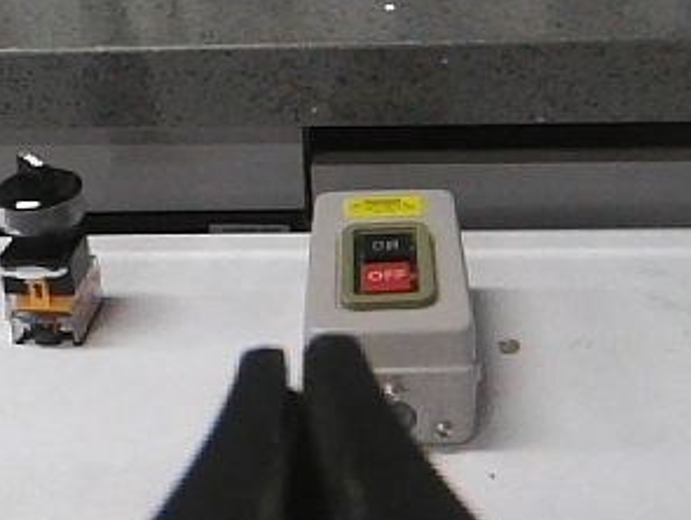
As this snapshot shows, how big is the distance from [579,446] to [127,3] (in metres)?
0.30

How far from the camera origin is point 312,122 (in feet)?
1.66

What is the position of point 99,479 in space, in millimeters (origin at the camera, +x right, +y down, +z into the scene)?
(-84, 74, 402)

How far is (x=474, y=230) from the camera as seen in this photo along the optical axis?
0.54 metres

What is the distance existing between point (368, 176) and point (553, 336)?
12.0 cm

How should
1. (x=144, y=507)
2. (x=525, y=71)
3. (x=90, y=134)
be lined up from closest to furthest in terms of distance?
(x=144, y=507) → (x=525, y=71) → (x=90, y=134)

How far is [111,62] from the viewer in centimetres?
49.5

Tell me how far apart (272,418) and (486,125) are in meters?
0.43

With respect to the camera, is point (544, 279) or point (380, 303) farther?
point (544, 279)

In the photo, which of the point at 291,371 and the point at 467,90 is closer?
the point at 291,371

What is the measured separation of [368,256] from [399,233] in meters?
0.02

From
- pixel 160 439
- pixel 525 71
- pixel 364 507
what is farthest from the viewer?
pixel 525 71

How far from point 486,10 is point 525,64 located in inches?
1.97

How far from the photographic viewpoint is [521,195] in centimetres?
53.5

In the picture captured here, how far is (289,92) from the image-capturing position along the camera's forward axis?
1.640 ft

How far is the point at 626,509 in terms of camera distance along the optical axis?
383mm

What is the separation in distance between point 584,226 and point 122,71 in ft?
0.73

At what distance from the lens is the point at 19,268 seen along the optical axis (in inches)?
17.58

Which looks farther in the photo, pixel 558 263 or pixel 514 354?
pixel 558 263

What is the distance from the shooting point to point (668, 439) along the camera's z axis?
1.347 feet

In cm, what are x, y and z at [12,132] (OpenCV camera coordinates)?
(-15.3, -5.8, 52.3)

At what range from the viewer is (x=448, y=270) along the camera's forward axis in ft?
1.35

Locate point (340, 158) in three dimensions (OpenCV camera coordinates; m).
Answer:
(-0.002, -0.047, 0.530)
